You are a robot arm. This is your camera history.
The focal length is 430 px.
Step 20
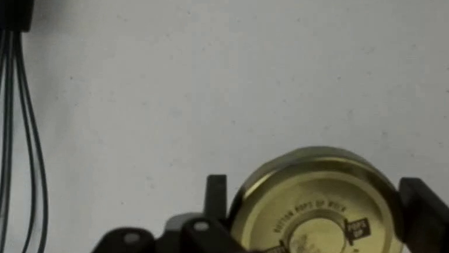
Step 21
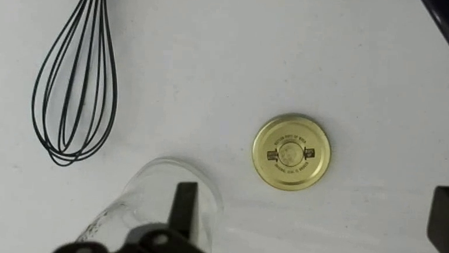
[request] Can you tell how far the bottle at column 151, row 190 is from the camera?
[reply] 36.1 centimetres.
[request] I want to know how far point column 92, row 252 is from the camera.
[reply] 10.5 centimetres.
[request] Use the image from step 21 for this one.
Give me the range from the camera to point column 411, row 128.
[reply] 35.8 centimetres.
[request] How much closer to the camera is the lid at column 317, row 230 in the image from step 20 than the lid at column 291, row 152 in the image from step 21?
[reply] 20.9 centimetres.
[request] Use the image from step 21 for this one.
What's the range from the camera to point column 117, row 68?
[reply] 37.4 centimetres.
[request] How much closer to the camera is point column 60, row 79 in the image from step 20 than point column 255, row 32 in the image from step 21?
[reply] 13.2 centimetres.
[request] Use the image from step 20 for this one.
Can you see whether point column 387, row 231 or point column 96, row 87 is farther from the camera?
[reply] Point column 96, row 87.
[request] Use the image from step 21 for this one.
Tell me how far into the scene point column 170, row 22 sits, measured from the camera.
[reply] 36.2 centimetres.
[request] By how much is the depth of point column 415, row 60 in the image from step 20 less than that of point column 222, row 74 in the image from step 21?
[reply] 15.4 centimetres.
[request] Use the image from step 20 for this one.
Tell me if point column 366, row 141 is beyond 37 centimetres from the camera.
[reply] No.
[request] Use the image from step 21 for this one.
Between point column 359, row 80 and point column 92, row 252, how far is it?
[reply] 29.7 centimetres.
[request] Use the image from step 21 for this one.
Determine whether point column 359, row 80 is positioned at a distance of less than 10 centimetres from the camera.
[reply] No.
